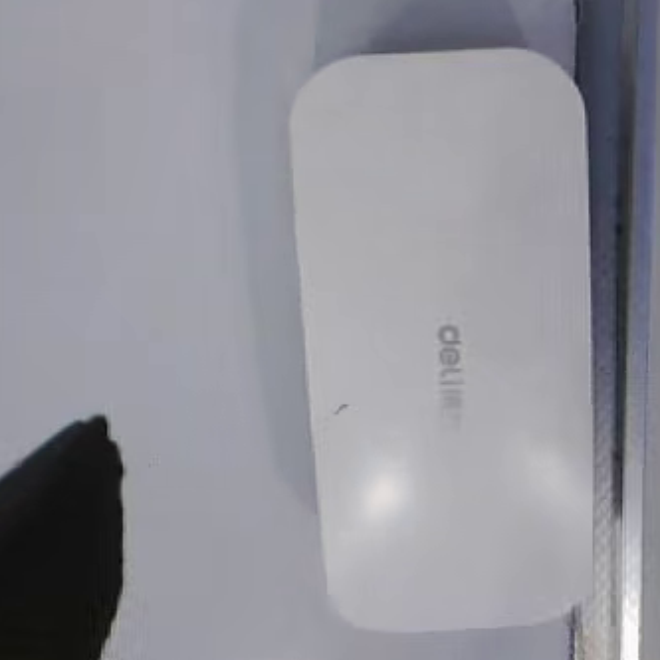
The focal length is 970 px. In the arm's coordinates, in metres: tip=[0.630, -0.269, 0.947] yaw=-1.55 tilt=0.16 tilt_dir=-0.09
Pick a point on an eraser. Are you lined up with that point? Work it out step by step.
Eraser: pixel (442, 339)
Spot straight below the gripper: (381, 270)
Gap right in the picture ≈ 0.014 m
Gap up in the picture ≈ -0.016 m
Picture right, in the arm's axes = (cos(yaw), sin(yaw)) = (cos(-1.55), sin(-1.55)) = (0.021, -1.000)
Picture up, in the arm's axes = (-sin(yaw), cos(yaw)) = (1.000, 0.021)
Move = gap right * picture right + gap up * picture up = 0.014 * (0.021, -1.000) + (-0.016) * (1.000, 0.021) = (-0.016, -0.014) m
Target = tip + move = (0.630, -0.269) + (-0.016, -0.014) = (0.614, -0.283) m
Length of the move = sqrt((-0.016)^2 + (-0.014)^2) = 0.021 m
Lined up (within 0.02 m)? 0.021 >= 0.02, so no
